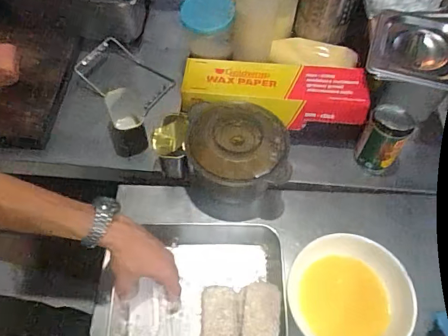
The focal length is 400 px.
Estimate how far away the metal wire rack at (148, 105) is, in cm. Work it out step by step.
Endpoints: (88, 53), (157, 102)
True span ≈ 18.6 cm
Apparent span = √((157 − 88)² + (102 − 53)²) = 85 px
Depth = focal length × true span / apparent span = 400 × 18.6 / 85 = 87.5 cm
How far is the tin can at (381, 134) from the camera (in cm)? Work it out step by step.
Endpoints: (400, 107), (366, 169)
True span ≈ 12.7 cm
Apparent span = √((400 − 366)² + (169 − 107)²) = 71 px
Depth = focal length × true span / apparent span = 400 × 12.7 / 71 = 71.5 cm
